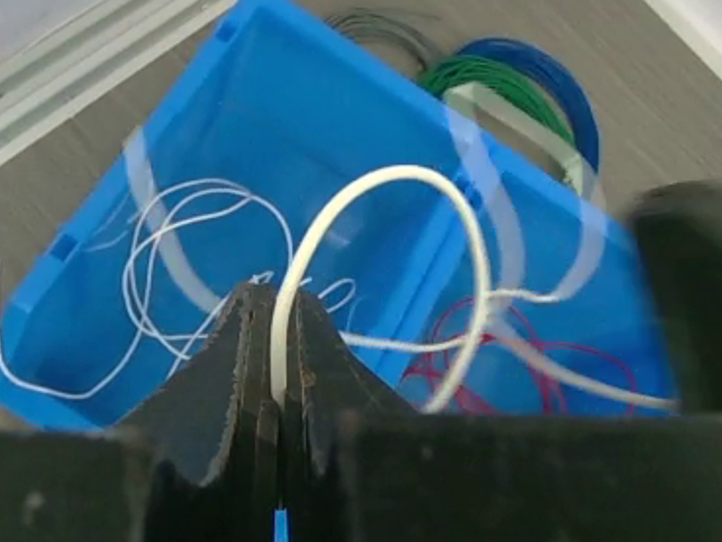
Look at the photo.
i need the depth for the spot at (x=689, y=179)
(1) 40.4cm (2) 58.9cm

2

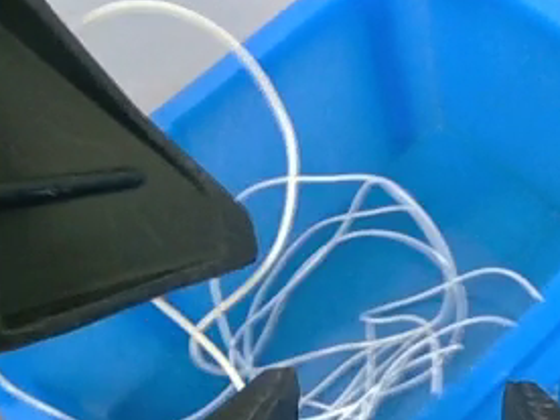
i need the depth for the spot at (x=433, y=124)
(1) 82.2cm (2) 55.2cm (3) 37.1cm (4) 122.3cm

3

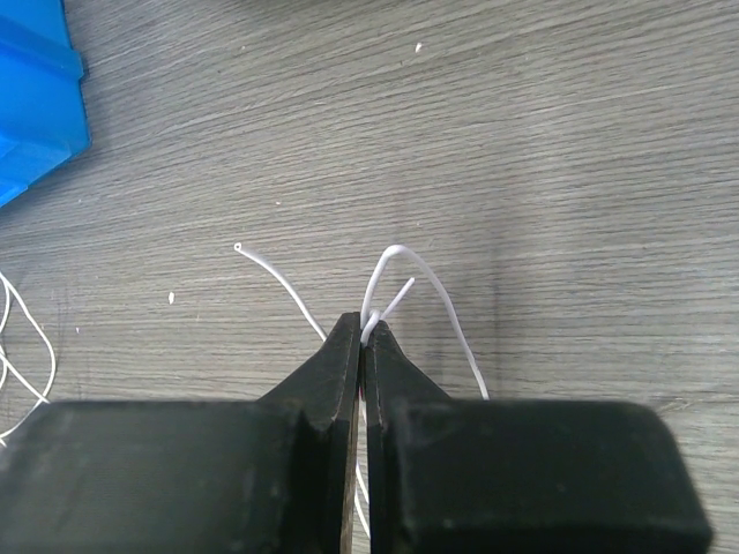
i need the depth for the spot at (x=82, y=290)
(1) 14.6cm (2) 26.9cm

2

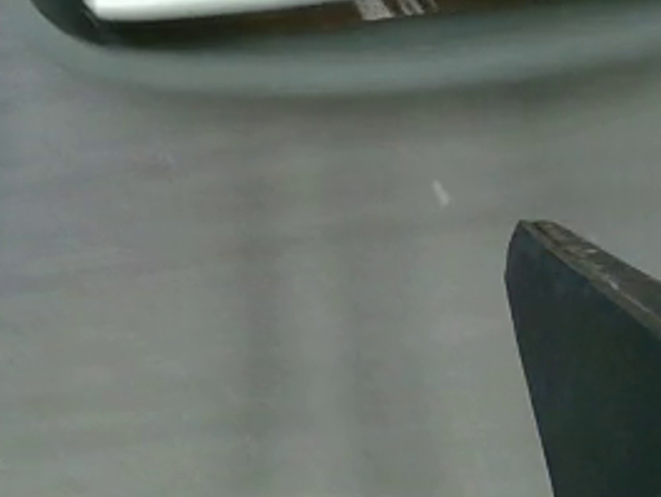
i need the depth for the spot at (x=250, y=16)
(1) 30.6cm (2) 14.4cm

1

